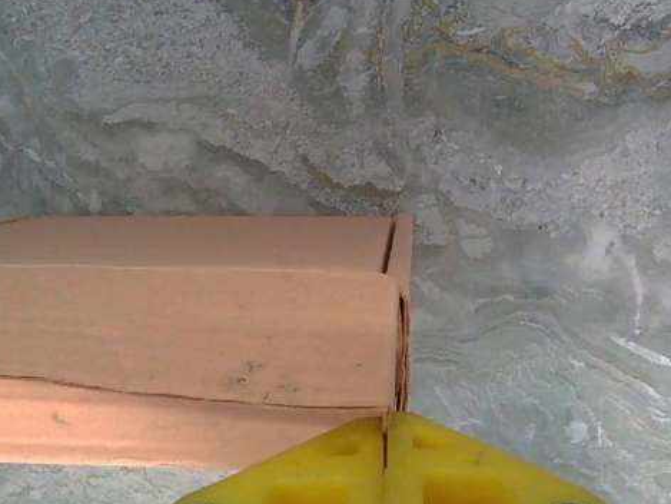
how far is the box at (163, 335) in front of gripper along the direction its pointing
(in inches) 0.9 inches
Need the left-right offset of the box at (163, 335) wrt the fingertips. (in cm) left: 4.4 centimetres
